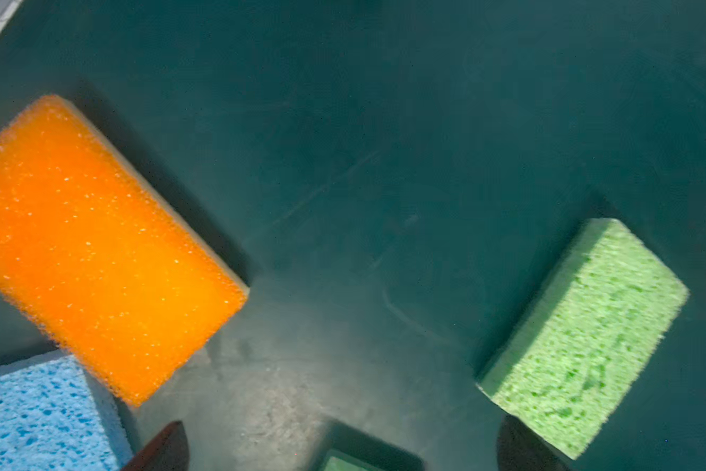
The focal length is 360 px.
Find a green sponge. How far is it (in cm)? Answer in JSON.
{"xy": [569, 364], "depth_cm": 20.0}
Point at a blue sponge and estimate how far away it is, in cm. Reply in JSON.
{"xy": [6, 441], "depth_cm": 15.7}
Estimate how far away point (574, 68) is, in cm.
20.5
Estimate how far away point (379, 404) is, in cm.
20.5
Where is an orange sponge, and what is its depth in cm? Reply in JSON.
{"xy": [49, 215], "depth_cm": 14.9}
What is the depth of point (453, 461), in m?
0.22
